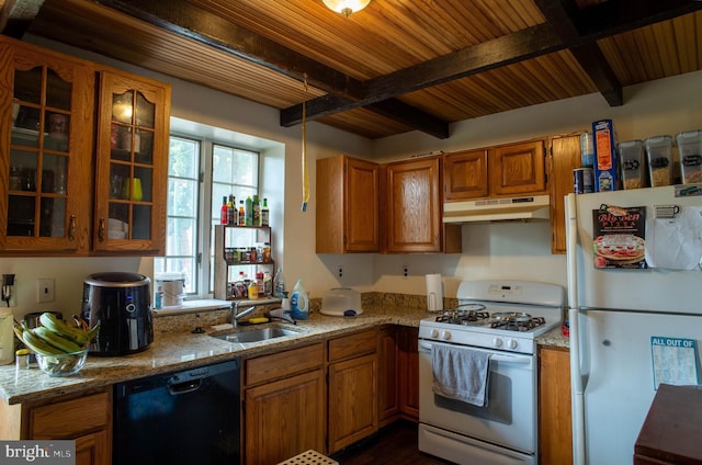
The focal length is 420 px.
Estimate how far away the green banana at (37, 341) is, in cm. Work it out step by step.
Opposite edges: (15, 326), (58, 354)
Actual size ~ 19.9 cm
Size in pixels = sqrt((58 - 15)**2 + (354 - 326)**2) = 51 px
Distance = focal length * actual size / size in pixels = 420 * 19.9 / 51 = 163.9 cm
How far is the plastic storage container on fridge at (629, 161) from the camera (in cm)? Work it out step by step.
Opposite edges: (631, 140), (635, 189)
Actual size ~ 25.2 cm
Size in pixels = sqrt((635 - 631)**2 + (189 - 140)**2) = 49 px
Distance = focal length * actual size / size in pixels = 420 * 25.2 / 49 = 216.0 cm
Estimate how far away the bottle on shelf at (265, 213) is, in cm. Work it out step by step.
Opposite edges: (265, 197), (265, 226)
Actual size ~ 21.9 cm
Size in pixels = 226 - 197 = 29 px
Distance = focal length * actual size / size in pixels = 420 * 21.9 / 29 = 317.2 cm
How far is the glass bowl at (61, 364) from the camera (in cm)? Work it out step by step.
Opposite edges: (37, 362), (86, 358)
Actual size ~ 19.4 cm
Size in pixels = sqrt((86 - 37)**2 + (362 - 358)**2) = 49 px
Distance = focal length * actual size / size in pixels = 420 * 19.4 / 49 = 166.3 cm
